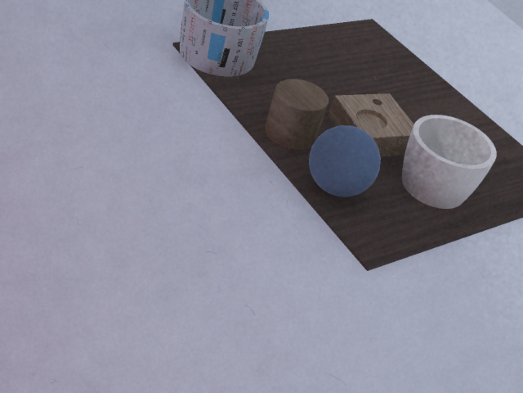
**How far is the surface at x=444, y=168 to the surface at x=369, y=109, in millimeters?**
113 millimeters.

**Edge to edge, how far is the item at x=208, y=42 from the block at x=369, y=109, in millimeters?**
89 millimeters.

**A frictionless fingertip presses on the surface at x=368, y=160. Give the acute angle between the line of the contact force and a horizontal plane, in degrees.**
40 degrees.

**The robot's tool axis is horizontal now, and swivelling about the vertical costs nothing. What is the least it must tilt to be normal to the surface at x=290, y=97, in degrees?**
90 degrees.

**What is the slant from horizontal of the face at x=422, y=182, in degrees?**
80 degrees.

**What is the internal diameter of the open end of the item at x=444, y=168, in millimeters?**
63 millimeters.

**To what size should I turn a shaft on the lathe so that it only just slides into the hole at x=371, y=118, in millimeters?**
29 millimeters.

